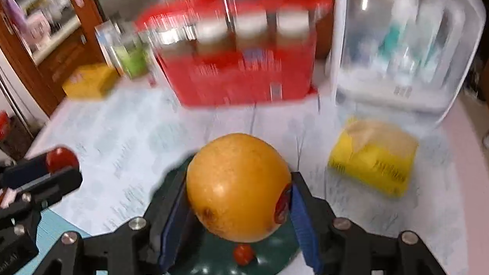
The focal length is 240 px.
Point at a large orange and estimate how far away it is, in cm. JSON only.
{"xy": [238, 192], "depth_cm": 9.5}
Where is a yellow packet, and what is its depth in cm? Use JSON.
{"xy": [375, 159], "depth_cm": 30.3}
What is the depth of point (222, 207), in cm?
9.4
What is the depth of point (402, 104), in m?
0.341
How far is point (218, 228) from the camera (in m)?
0.098
